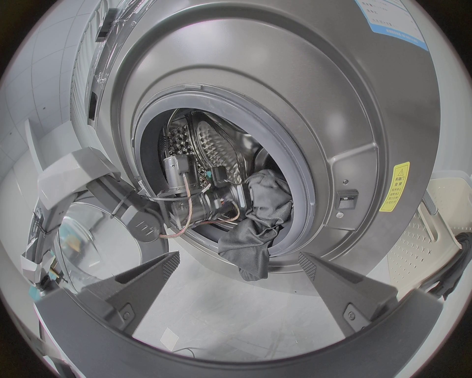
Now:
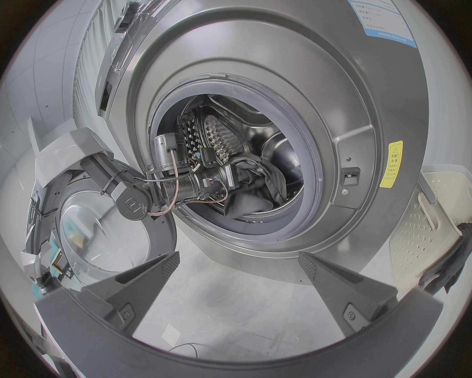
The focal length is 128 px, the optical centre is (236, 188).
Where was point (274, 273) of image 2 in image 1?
[269, 283]
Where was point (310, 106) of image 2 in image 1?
[301, 121]
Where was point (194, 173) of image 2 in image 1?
moved
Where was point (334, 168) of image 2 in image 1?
[328, 191]
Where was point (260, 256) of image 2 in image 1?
hidden
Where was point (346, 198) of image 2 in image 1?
[341, 221]
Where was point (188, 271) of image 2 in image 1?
[182, 279]
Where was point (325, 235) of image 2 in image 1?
[318, 253]
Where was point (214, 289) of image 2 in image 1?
[209, 297]
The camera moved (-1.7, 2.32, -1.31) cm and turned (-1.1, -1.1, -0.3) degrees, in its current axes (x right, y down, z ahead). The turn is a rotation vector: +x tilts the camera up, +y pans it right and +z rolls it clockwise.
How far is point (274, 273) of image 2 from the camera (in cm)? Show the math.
Same point in image 1: (269, 283)
Lens distortion: too large to triangulate
Depth by eye ≈ 37.1 cm
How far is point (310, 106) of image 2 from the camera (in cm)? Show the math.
Same point in image 1: (301, 121)
Lens distortion: too large to triangulate
Depth by eye ≈ 9.6 cm
